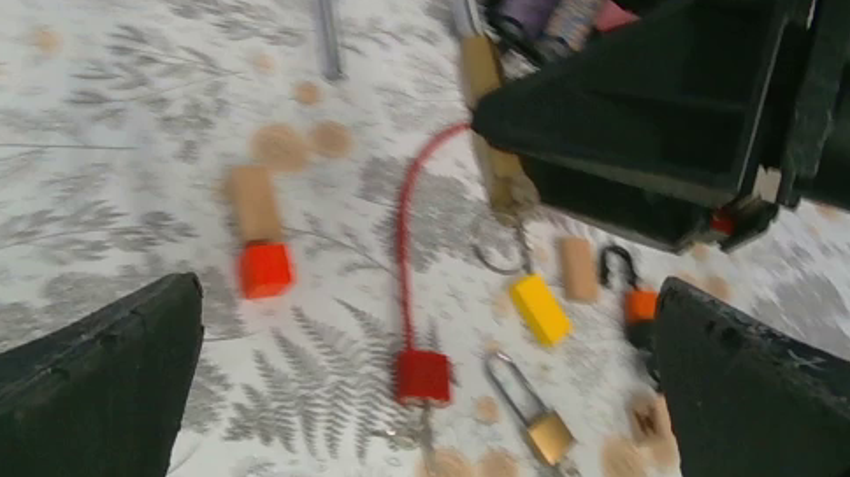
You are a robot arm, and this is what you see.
| the small brass long-shackle padlock located at (545,427) left-right offset from the fingertips | right: 8 cm |
| fingertip advance needed to reach the small brass long-shackle padlock located at (545,427) | 12 cm |
